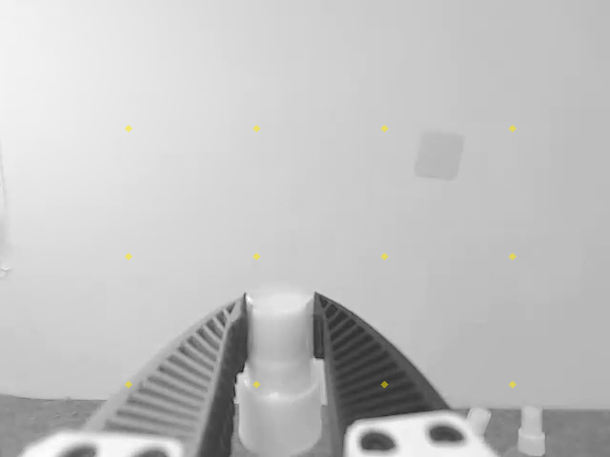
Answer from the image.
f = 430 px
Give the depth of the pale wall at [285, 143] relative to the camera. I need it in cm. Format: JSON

{"estimate_cm": 56.4}

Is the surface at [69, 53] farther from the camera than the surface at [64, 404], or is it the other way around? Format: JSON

{"estimate": "surface at [64, 404]"}

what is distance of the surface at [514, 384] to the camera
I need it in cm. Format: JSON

{"estimate_cm": 66.6}

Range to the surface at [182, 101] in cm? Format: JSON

{"estimate_cm": 54.4}

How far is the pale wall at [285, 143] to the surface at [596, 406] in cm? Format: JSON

{"estimate_cm": 64.7}

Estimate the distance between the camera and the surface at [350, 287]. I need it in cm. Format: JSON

{"estimate_cm": 61.2}

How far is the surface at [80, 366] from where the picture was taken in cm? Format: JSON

{"estimate_cm": 60.1}

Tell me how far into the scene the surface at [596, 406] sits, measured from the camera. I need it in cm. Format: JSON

{"estimate_cm": 68.8}

